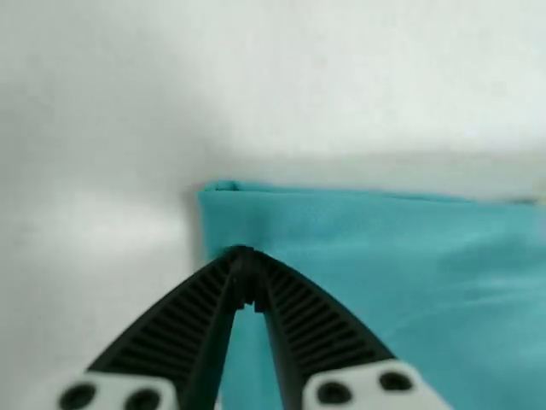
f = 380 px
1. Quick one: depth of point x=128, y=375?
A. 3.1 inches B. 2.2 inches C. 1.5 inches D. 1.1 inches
A
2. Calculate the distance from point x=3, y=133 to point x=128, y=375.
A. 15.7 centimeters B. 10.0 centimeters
B
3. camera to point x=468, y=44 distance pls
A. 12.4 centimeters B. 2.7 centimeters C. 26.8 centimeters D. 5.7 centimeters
A
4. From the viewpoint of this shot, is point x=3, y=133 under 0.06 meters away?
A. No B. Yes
A
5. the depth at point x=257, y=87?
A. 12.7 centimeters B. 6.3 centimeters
A
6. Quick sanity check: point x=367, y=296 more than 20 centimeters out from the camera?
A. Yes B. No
B
